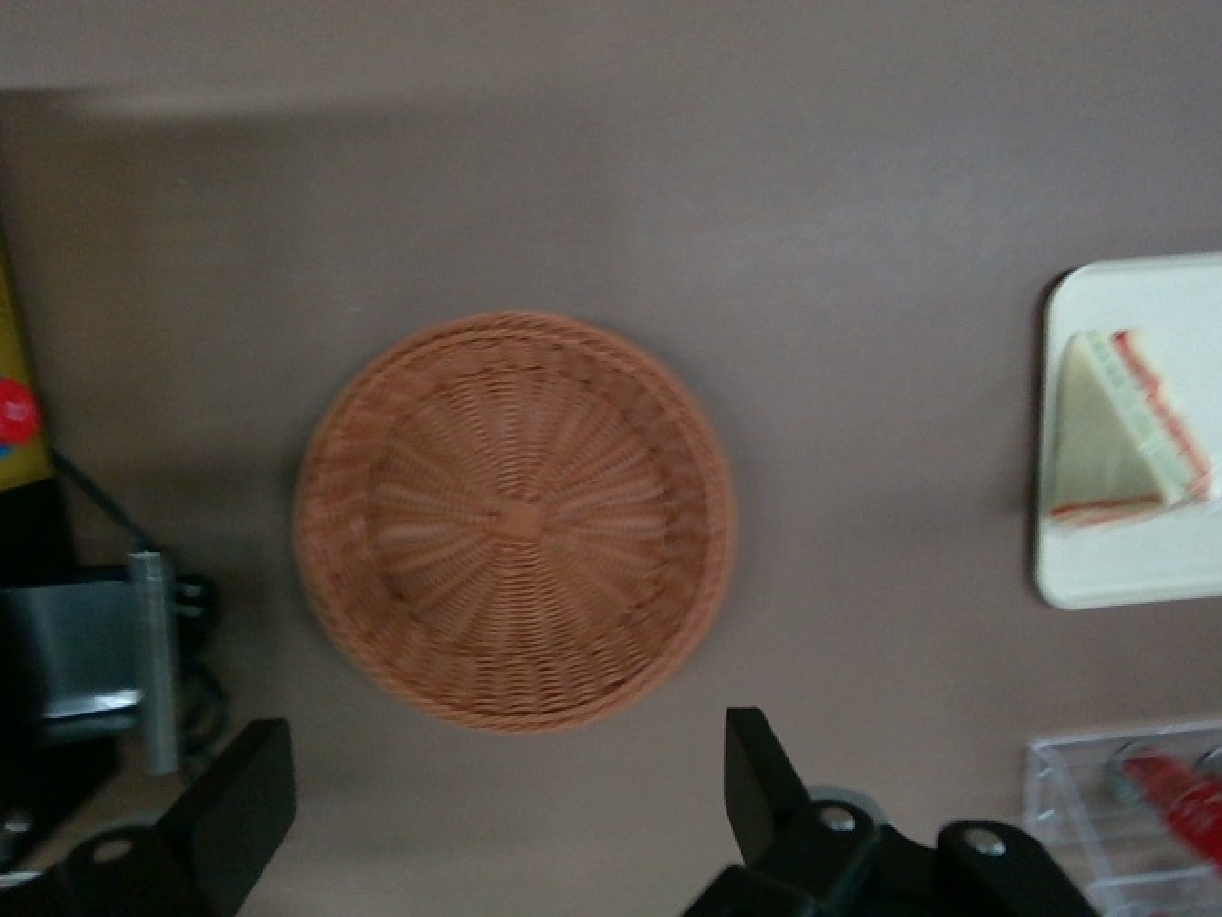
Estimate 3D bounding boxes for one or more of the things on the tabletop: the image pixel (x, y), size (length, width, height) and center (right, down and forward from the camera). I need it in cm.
1. brown wicker basket: [514, 522]; [28.3, 28.2, 5.8]; [-6.4, 4.7, 52.2] cm

